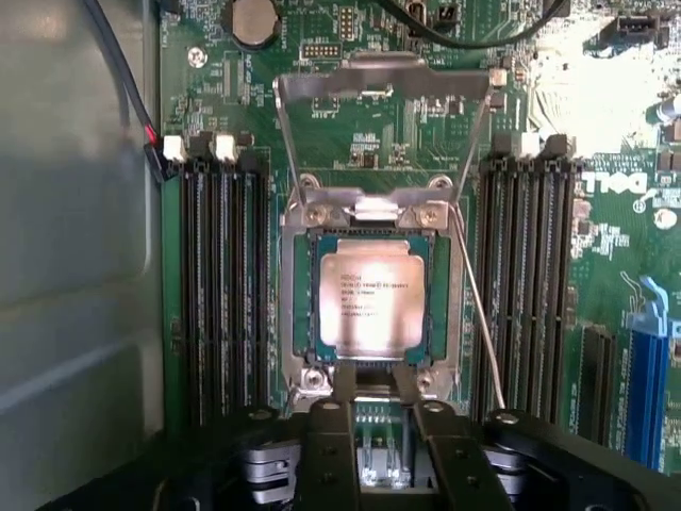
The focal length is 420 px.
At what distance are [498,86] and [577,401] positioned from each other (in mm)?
139

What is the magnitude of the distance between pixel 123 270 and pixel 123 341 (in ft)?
0.090

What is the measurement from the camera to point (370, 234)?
6.78 inches

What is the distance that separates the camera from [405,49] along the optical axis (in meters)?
0.172

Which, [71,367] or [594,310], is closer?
[71,367]

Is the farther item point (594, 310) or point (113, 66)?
point (594, 310)

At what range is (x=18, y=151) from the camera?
0.108 metres

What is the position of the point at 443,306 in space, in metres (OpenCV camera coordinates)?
(0.044, 0.019, 0.177)

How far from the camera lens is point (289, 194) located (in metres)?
0.179

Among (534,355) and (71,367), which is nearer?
(71,367)

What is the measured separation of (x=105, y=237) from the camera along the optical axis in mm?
147

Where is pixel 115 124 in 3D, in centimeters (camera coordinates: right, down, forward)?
(-8.2, -5.0, 15.2)

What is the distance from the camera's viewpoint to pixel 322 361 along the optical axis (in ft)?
0.584

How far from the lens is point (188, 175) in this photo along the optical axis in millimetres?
173

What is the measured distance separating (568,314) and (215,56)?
0.186 m

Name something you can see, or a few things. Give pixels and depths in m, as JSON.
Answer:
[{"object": "CPU socket", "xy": [293, 318], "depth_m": 0.181}]

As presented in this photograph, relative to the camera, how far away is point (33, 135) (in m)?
0.113

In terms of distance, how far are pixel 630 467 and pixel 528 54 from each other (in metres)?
0.155
